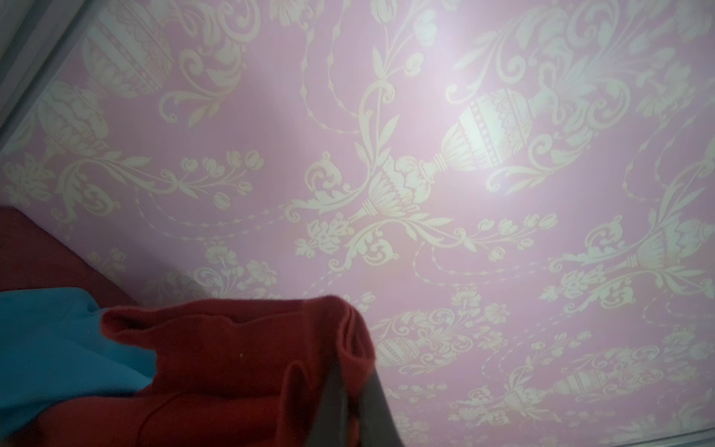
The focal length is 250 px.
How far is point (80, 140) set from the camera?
300mm

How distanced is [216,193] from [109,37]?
171 millimetres

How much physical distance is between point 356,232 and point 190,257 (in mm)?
258

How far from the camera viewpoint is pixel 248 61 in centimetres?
25.7

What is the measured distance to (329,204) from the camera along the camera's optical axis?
33.4 centimetres

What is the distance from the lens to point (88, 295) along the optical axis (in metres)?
0.360

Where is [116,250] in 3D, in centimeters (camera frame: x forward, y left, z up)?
(37.9, 36.2, -4.4)

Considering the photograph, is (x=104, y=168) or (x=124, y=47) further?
(x=104, y=168)

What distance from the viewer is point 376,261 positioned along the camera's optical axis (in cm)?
37.9

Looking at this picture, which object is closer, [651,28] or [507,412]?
[651,28]

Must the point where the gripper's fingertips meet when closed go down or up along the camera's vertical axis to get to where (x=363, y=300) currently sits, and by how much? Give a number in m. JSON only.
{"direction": "down", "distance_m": 0.075}

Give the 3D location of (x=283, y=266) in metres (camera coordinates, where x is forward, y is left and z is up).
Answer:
(0.387, 0.110, -0.068)

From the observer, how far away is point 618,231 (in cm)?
34.3

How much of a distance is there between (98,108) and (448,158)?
0.406 meters

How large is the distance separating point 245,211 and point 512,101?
34.6 cm

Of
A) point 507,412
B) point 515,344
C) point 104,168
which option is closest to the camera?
point 104,168

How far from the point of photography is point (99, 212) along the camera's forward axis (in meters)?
0.347

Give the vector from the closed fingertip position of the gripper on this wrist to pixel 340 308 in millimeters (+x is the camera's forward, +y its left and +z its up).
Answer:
(4, 5, 18)

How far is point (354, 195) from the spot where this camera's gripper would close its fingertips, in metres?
0.247

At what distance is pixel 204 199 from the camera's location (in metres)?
0.334

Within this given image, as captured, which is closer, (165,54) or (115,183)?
(165,54)

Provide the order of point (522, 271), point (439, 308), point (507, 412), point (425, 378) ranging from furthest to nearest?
point (507, 412), point (425, 378), point (439, 308), point (522, 271)

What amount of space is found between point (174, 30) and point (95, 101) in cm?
12.7

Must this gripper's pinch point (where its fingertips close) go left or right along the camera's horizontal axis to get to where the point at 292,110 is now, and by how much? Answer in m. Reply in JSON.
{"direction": "left", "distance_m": 0.069}

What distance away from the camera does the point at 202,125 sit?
289 millimetres

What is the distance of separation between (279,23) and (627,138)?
397 mm

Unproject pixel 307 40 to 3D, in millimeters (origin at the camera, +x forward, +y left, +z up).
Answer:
(247, 47, 165)
